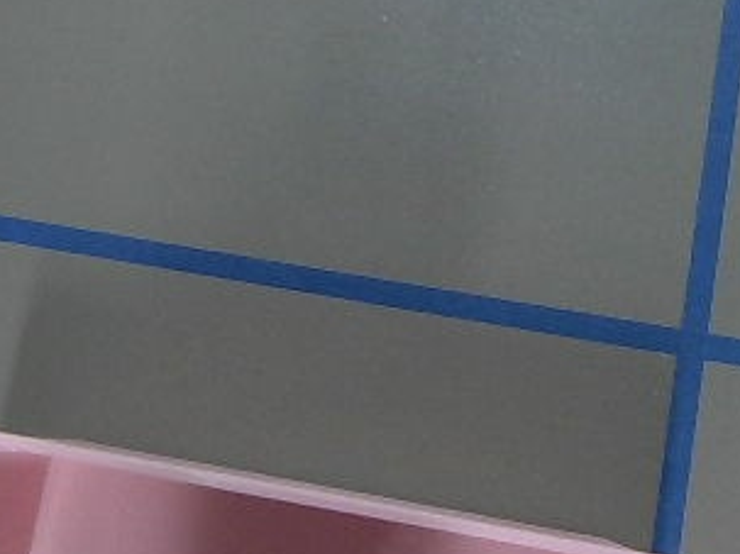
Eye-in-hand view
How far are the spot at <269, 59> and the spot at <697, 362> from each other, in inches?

8.1 in

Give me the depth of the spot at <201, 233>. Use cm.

45.4 cm

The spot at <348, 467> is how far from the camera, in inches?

17.3 in

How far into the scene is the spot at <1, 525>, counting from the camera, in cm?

41.7 cm

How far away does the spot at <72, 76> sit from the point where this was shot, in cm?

46.5 cm

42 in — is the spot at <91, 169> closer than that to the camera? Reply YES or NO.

YES

